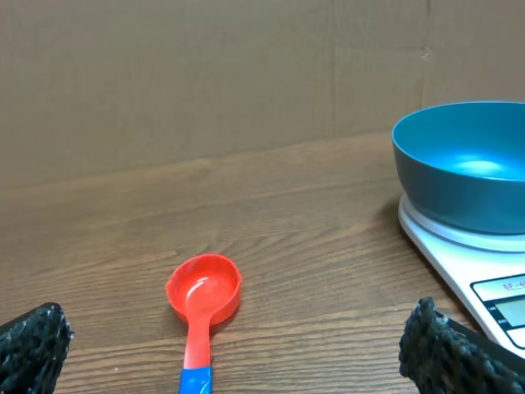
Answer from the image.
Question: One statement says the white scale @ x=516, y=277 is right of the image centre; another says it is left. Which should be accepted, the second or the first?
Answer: the first

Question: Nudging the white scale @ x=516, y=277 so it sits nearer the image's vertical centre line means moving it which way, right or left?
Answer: left

